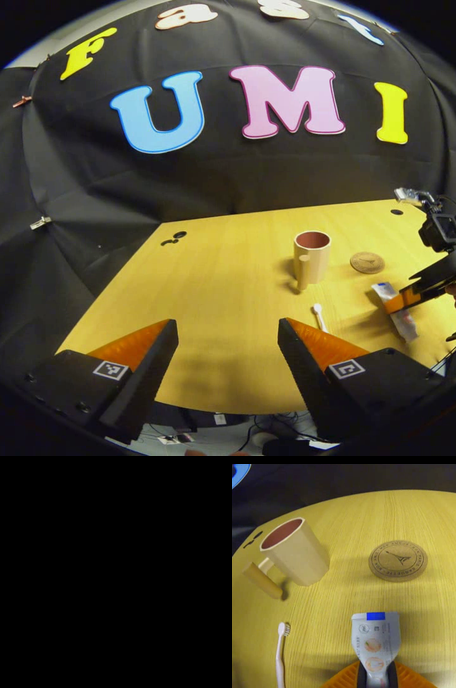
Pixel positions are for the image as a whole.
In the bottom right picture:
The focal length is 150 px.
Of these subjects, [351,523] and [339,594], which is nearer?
[339,594]

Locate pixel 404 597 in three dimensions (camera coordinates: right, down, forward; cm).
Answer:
(7.1, 2.8, 16.3)

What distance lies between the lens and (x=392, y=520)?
0.924ft

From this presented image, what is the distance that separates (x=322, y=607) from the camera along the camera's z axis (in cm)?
19.9

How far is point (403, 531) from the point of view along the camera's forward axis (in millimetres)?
248

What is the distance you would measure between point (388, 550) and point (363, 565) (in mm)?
48

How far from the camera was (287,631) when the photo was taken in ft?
0.638

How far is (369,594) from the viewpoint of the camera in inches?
7.28

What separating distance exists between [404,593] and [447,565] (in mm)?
79

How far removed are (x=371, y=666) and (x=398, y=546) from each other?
0.640 feet

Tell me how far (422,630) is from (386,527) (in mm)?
222

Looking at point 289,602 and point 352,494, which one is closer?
point 289,602

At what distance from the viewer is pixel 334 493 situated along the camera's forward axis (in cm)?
47.5

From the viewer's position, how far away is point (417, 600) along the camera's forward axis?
6.09 inches

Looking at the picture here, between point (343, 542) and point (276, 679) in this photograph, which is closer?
point (276, 679)

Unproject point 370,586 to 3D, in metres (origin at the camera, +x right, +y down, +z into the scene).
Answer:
(0.034, 0.015, 0.193)

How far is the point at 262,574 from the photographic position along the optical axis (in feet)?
0.652
